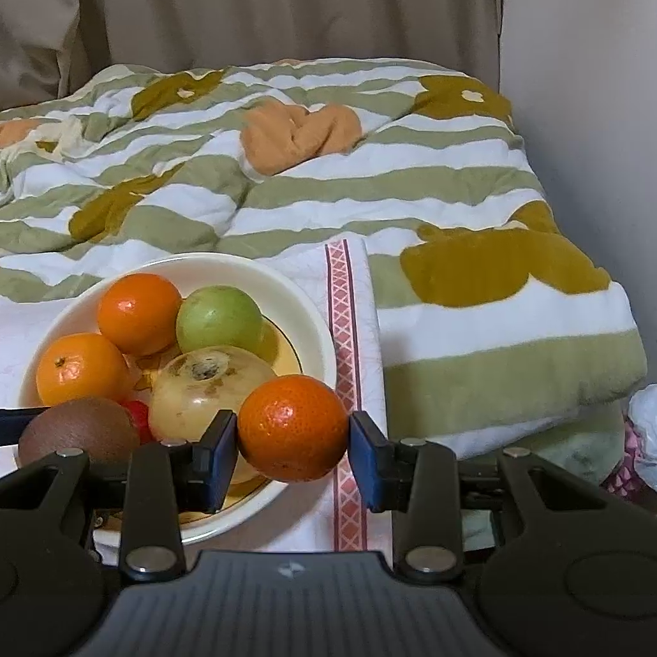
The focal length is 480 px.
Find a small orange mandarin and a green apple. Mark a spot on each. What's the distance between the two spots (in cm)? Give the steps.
Small orange mandarin: pixel (291, 424), depth ≈ 12.8 cm
Green apple: pixel (217, 315), depth ≈ 26.7 cm
Offset across the image ≈ 5.0 cm
Depth offset = 26.7 − 12.8 = 13.9 cm
Total distance = √(offset across the image² + depth offset²) = √(5.0² + 13.9²) = 14.8 cm
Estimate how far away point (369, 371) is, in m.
0.280
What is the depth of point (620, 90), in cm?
56.7
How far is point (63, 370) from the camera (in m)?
0.249
